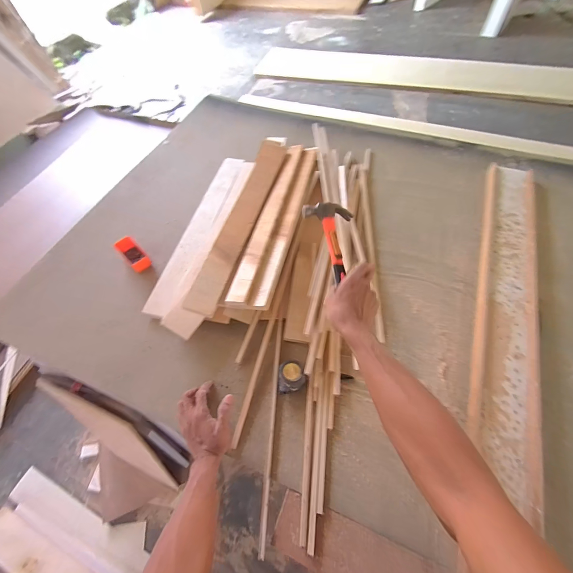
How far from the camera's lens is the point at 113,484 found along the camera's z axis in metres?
1.187

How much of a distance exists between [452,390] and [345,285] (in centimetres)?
35.4

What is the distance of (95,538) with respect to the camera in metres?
1.127

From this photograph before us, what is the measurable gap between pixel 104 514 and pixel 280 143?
1598mm

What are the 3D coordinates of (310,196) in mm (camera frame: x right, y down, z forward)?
(71, -265, 824)

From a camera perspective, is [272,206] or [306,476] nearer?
[306,476]

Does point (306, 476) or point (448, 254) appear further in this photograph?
point (448, 254)

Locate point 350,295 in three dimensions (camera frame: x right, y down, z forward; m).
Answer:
(0.108, 0.014, 0.474)

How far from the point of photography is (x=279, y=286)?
2.361 ft

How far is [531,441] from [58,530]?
5.490 ft

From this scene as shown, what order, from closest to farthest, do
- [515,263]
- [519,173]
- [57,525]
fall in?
1. [515,263]
2. [519,173]
3. [57,525]

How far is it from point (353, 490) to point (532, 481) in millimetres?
316

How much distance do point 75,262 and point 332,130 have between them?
0.948 meters

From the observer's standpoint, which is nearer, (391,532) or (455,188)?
(391,532)

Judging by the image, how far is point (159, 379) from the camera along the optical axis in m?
0.644

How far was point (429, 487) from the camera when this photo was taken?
0.974 feet

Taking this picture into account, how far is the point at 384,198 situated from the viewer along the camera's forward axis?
88.9 centimetres

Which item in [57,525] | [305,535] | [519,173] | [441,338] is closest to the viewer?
[305,535]

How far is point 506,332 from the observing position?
637mm

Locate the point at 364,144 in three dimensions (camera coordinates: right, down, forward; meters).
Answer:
(0.282, -0.515, 1.022)

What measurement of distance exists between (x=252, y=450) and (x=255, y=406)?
0.266ft

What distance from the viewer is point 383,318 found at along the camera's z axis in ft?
2.279

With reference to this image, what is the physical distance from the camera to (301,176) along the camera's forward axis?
2.844 feet
